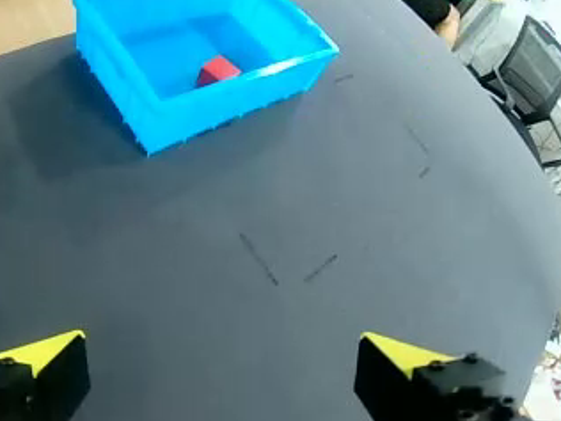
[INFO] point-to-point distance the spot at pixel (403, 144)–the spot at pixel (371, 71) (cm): 12.9
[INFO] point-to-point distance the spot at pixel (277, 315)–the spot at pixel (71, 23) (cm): 148.8
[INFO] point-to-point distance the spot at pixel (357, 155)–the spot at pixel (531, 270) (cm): 35.7
